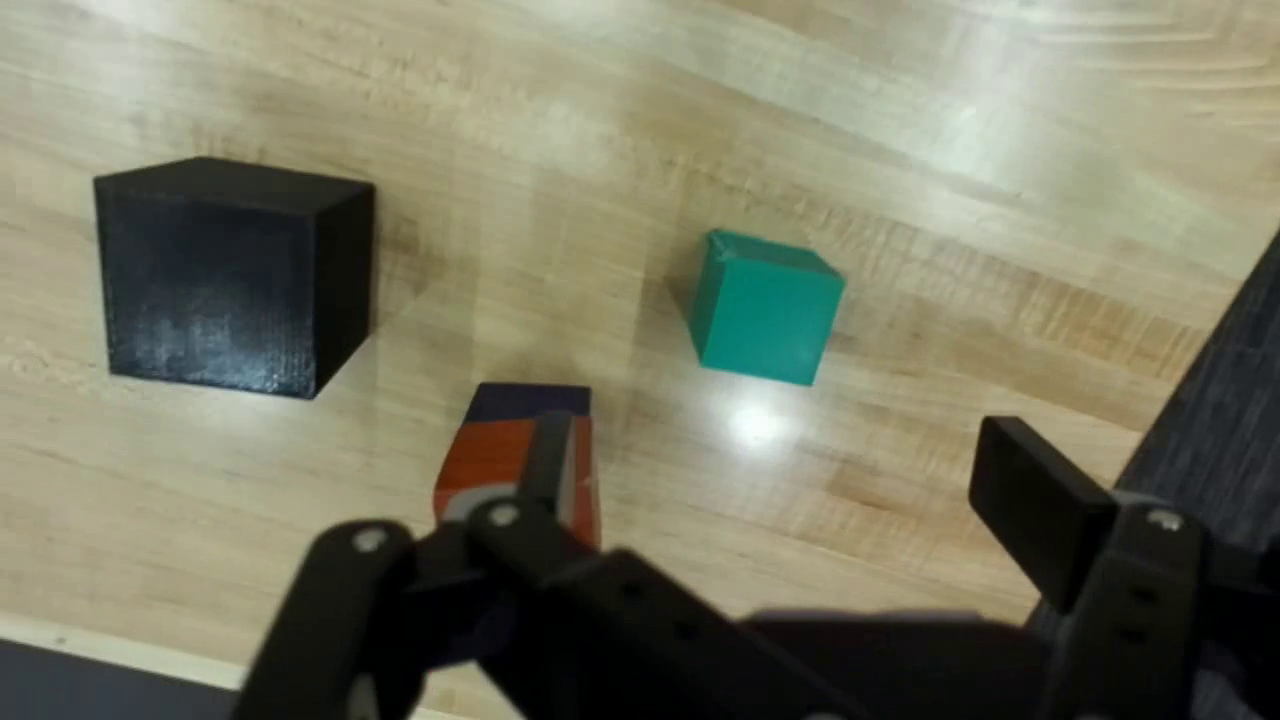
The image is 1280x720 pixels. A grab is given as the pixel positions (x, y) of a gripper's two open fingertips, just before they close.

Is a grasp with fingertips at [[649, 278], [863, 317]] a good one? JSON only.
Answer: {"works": true}

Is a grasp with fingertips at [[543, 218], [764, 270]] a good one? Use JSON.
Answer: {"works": false, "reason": "finger_hits_object"}

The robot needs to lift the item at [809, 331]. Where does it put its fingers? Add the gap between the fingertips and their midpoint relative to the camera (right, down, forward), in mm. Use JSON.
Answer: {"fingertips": [[662, 259], [848, 337]], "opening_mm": 84, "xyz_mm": [46, -26, 297]}

